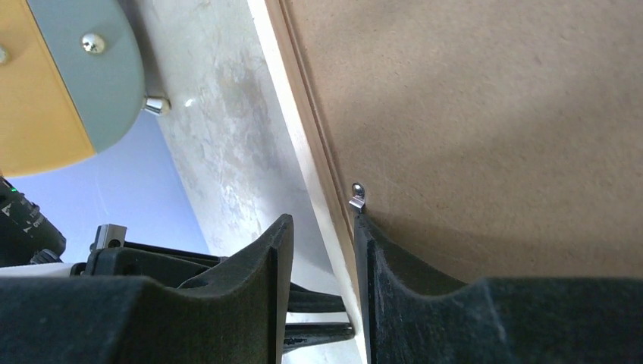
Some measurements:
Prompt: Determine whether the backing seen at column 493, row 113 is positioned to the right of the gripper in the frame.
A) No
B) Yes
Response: B)

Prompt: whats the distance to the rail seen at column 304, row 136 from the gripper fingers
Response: 4 cm

